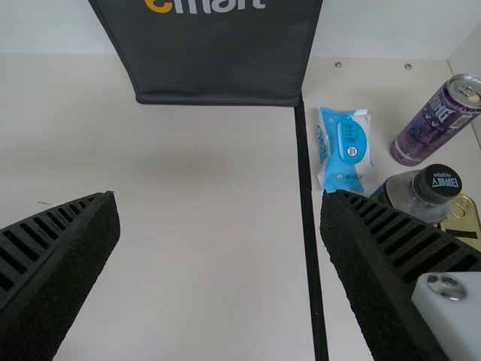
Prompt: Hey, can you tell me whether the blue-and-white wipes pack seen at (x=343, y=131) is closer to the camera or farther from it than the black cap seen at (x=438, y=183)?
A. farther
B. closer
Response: A. farther

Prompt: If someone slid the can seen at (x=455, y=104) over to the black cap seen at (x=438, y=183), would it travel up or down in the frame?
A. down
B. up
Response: A. down

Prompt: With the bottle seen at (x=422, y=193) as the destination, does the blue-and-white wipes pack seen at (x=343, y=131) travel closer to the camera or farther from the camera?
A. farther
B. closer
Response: B. closer

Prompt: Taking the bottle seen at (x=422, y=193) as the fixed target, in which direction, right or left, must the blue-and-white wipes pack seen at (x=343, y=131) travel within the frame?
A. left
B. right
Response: B. right

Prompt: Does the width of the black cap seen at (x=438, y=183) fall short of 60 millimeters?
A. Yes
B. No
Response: A. Yes

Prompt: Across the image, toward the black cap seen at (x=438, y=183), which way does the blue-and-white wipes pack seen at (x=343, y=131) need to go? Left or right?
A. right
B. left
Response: A. right

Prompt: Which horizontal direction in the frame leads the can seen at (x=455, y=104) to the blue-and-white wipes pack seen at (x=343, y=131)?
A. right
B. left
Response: B. left

